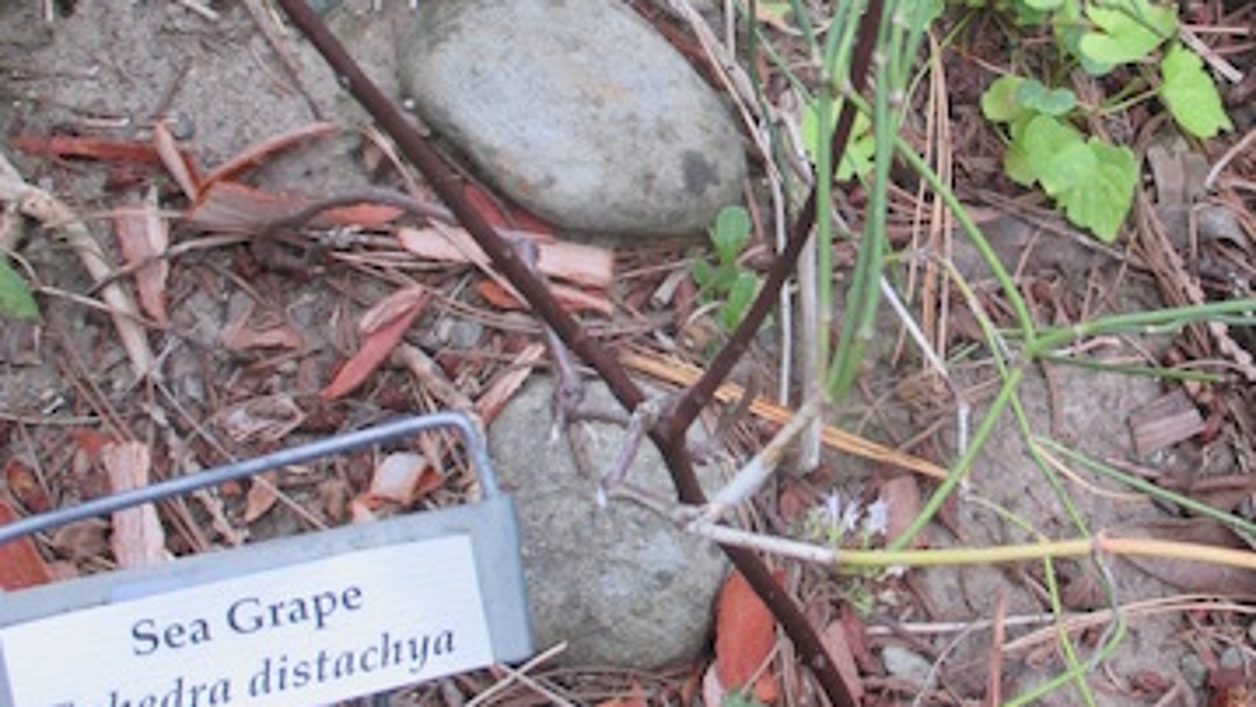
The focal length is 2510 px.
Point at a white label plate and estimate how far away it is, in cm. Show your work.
Position in the image: (243, 649)
Edges: (12, 701), (481, 596)
Apparent span = √((481 - 12)² + (701 - 596)²) = 481 px
Physical span ≈ 7.8 cm
Distance from the camera = focal length · physical span / apparent span = 2510 · 7.8 / 481 = 40.7 cm
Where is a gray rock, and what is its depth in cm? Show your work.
Position in the image: (572, 106)
Edges: (421, 15), (732, 201)
Apparent span = √((732 - 421)² + (201 - 15)²) = 362 px
Physical span ≈ 7.8 cm
Distance from the camera = focal length · physical span / apparent span = 2510 · 7.8 / 362 = 54.1 cm
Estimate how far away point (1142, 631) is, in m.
0.540
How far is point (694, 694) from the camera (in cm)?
50.6
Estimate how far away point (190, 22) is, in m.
0.536
